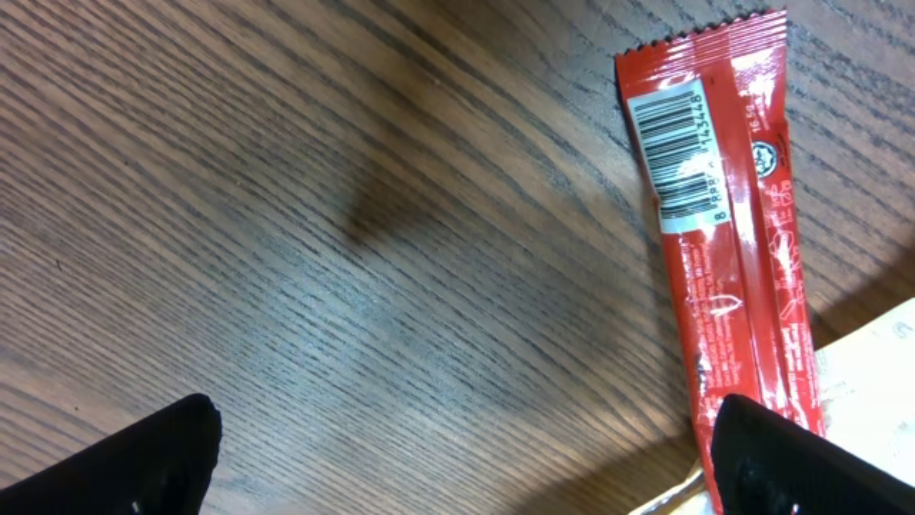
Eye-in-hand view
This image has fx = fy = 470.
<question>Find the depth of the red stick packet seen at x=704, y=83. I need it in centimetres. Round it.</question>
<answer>10</answer>
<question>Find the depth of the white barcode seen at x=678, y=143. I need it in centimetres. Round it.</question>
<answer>10</answer>
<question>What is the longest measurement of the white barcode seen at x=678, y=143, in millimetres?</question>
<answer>32</answer>
